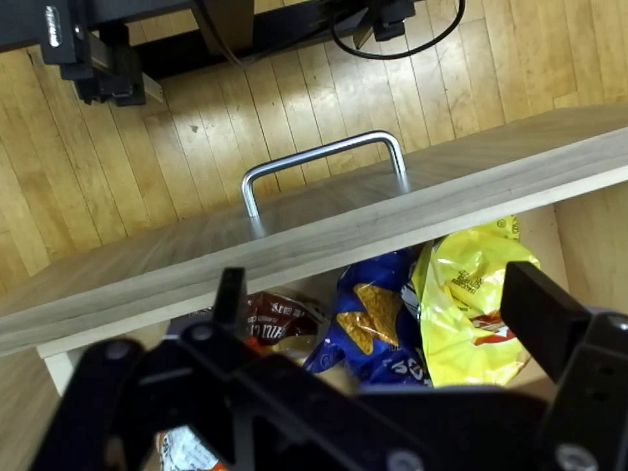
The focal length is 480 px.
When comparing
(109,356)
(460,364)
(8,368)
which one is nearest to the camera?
(109,356)

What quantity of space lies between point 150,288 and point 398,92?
868mm

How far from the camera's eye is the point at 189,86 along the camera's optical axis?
0.946 m

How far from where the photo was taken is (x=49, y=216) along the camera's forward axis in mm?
963

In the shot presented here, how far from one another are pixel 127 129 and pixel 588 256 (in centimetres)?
86.6

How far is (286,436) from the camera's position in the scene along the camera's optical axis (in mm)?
83

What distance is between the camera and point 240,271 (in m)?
0.149

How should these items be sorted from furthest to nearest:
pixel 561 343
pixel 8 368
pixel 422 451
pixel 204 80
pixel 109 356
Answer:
1. pixel 204 80
2. pixel 8 368
3. pixel 561 343
4. pixel 109 356
5. pixel 422 451

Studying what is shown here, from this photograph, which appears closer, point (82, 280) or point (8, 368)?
point (82, 280)

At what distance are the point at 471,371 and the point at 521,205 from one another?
4.60 inches

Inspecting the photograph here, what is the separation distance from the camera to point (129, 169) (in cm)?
96.4

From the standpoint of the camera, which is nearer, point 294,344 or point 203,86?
point 294,344

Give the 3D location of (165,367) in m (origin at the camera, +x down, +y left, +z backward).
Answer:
(0.031, 0.035, -0.110)

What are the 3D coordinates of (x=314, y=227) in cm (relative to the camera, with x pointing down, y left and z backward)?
(-0.4, 0.0, -24.5)

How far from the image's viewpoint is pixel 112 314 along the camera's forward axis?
243mm

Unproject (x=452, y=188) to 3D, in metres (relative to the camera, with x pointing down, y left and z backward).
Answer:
(-0.024, -0.070, -0.248)

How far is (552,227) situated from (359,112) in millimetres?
698

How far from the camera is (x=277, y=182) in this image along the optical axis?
1002 mm

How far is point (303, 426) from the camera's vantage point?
80mm

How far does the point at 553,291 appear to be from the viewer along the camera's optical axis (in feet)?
0.455

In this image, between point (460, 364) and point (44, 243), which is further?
point (44, 243)

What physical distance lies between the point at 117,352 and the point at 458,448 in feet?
0.237

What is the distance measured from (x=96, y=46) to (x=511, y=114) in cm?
96.3
